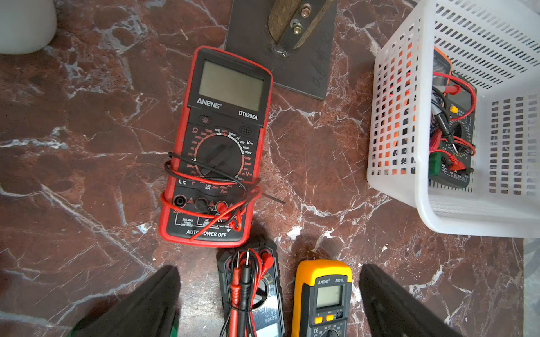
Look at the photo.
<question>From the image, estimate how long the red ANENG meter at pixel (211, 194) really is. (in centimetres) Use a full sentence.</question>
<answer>At its longest, the red ANENG meter at pixel (211, 194) measures roughly 18.5 cm.</answer>
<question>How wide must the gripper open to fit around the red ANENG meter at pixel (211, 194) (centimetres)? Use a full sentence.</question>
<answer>The breadth of the red ANENG meter at pixel (211, 194) is about 8.4 cm.</answer>
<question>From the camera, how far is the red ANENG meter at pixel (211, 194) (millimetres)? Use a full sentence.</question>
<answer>Looking through the camera, the red ANENG meter at pixel (211, 194) is about 183 mm away.</answer>
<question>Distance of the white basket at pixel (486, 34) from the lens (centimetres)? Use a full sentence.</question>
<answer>The camera is separated from the white basket at pixel (486, 34) by 25.4 cm.</answer>
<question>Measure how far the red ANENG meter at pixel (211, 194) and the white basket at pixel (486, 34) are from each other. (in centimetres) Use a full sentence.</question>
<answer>The red ANENG meter at pixel (211, 194) and the white basket at pixel (486, 34) sit about 40.6 cm from each other.</answer>
